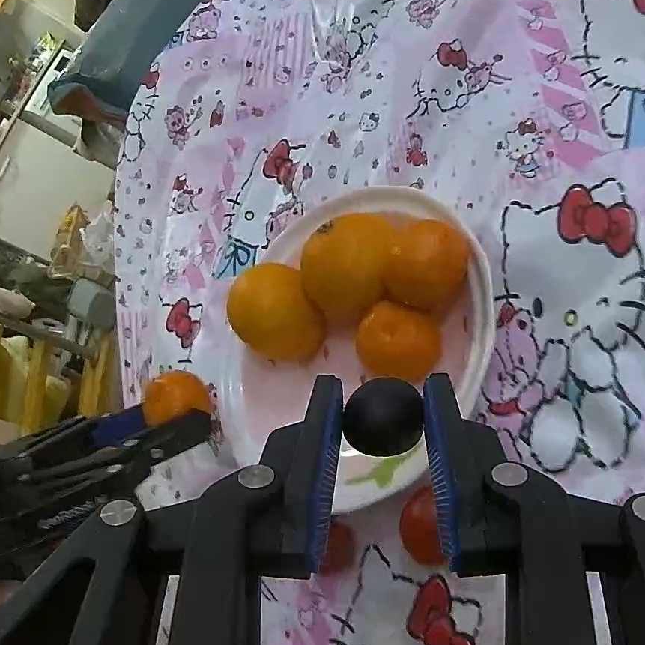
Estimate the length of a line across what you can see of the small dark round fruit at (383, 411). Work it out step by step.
Actual size ≈ 2.1 cm
Opposite edges: (383, 377), (383, 457)
Size in the image = 457 - 377 = 80 px
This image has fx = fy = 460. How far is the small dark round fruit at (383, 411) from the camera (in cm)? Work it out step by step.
Distance from the camera = focal length * actual size / size in the image = 460 * 2.1 / 80 = 12.1 cm
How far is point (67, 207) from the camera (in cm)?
208.7
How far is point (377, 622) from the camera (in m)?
0.194
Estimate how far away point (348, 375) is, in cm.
27.7
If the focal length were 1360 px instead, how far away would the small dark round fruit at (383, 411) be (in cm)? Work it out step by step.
Distance from the camera = focal length * actual size / size in the image = 1360 * 2.1 / 80 = 35.7 cm
